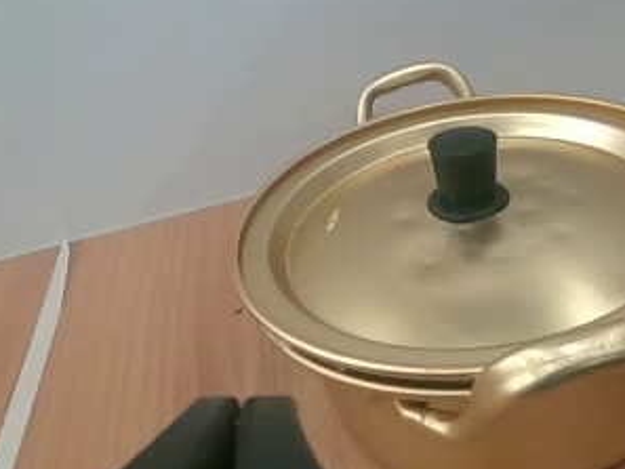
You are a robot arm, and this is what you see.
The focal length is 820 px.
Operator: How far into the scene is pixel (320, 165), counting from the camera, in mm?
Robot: It's 340 mm away.
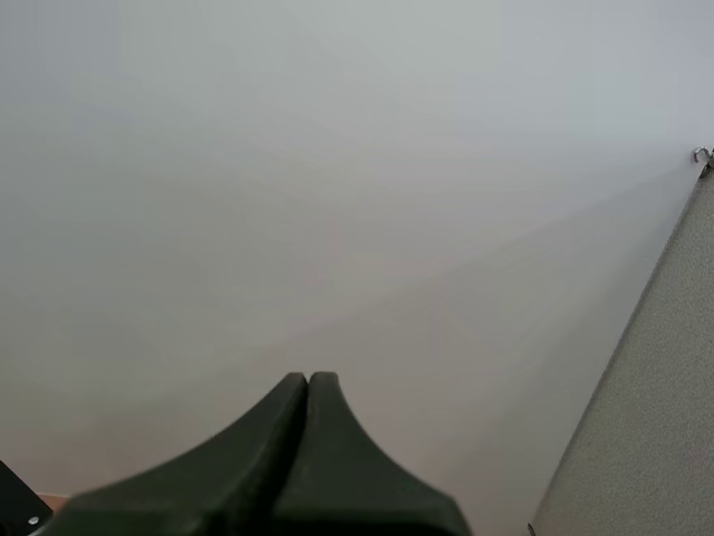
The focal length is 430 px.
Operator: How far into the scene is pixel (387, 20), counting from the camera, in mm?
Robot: It's 392 mm away.
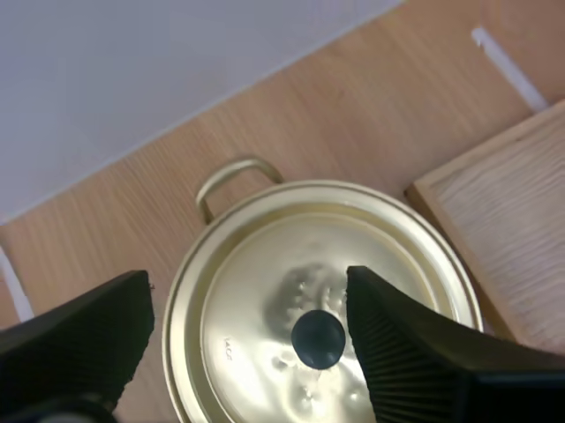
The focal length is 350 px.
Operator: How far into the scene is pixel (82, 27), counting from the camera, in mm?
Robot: It's 185 mm away.
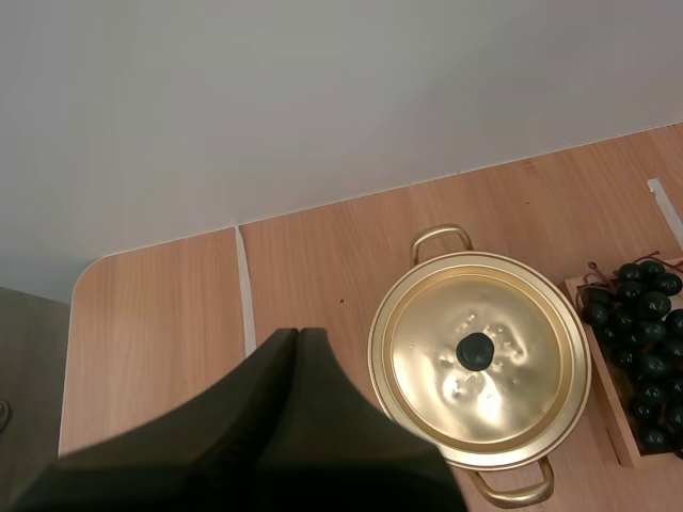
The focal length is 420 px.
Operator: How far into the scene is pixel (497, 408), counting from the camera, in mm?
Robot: It's 316 mm away.
